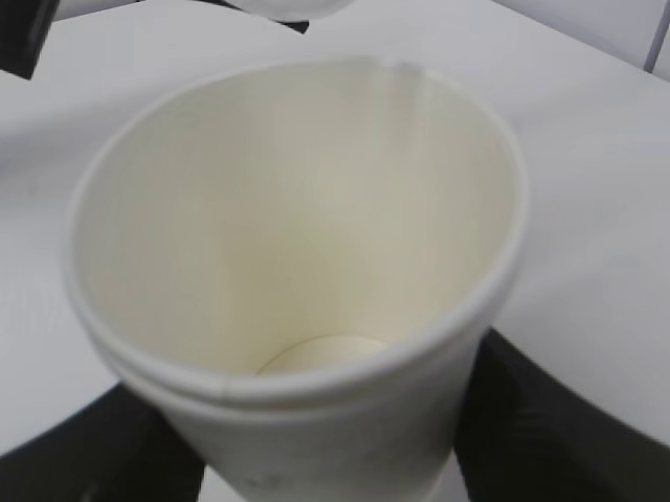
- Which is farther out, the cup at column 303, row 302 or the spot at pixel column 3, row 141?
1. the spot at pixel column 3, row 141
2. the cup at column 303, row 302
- 1
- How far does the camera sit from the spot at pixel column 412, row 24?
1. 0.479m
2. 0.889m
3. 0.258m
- 1
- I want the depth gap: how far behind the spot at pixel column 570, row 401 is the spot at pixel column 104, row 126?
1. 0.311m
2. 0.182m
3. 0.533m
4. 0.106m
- 1
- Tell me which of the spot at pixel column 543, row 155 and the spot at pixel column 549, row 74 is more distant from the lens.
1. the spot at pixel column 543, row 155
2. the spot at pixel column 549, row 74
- 2
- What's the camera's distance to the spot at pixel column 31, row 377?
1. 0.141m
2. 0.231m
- 2
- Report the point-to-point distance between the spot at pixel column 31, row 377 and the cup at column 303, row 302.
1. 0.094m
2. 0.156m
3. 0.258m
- 2
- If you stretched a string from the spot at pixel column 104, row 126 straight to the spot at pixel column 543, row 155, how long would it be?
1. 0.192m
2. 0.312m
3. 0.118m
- 2
